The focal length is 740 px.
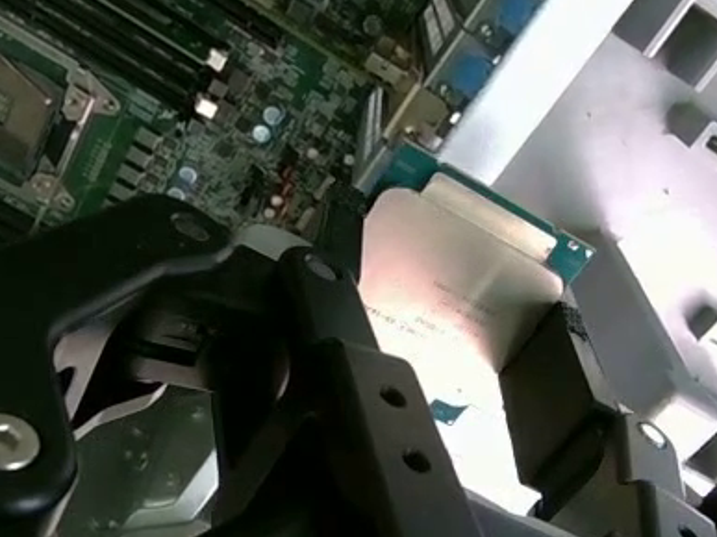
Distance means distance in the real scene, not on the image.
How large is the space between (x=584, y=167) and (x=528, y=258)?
0.232m

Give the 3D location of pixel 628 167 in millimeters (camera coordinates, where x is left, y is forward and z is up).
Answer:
(-131, 358, 49)

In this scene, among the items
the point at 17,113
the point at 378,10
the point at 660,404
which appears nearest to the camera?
the point at 660,404

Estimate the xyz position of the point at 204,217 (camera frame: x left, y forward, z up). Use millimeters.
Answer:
(24, 114, 8)

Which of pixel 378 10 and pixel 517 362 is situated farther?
pixel 378 10

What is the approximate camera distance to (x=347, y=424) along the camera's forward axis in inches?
3.21

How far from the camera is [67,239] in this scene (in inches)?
3.76

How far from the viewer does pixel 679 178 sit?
14.15 inches

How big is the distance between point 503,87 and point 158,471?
0.210 metres

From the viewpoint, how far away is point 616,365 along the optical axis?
0.294 metres

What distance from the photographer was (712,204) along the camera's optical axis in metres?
0.364

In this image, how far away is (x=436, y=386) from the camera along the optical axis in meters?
0.158

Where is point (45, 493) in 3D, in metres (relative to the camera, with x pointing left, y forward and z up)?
(0.027, 0.063, -0.020)

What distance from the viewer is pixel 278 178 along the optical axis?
350mm

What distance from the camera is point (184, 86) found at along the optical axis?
0.331 metres

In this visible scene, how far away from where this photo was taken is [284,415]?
0.312 feet

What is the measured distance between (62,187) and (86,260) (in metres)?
0.287

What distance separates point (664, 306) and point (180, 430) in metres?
0.259

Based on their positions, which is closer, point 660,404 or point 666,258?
point 660,404

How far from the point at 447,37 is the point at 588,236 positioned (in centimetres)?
18.1

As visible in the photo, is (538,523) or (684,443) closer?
(538,523)

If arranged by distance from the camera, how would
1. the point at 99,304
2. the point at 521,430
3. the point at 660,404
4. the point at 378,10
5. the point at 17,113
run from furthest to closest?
the point at 17,113
the point at 378,10
the point at 660,404
the point at 521,430
the point at 99,304

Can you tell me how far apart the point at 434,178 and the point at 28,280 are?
77 millimetres
